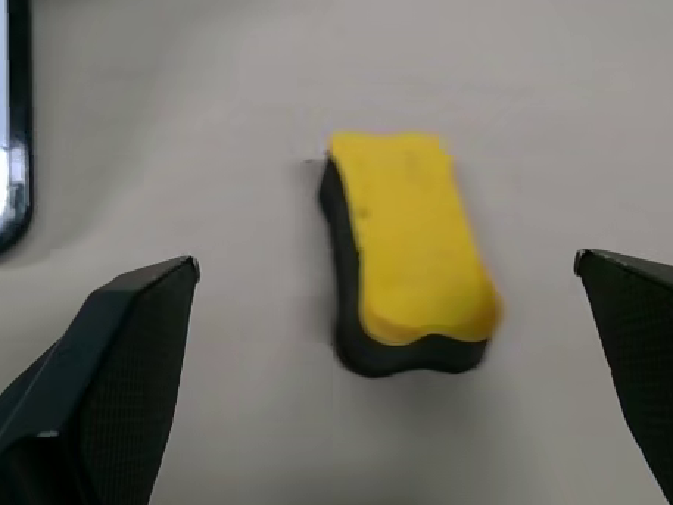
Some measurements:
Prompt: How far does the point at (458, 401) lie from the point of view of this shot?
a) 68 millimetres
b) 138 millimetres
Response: b)

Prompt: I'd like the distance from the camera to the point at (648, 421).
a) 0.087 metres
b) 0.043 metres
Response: a)

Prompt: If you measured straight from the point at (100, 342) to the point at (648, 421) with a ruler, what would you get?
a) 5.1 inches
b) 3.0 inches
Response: b)

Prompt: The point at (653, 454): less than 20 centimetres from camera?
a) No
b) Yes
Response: b)

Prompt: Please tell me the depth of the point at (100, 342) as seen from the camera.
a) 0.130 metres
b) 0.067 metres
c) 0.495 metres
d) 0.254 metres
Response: b)

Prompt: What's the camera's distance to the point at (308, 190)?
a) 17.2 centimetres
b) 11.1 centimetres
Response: a)

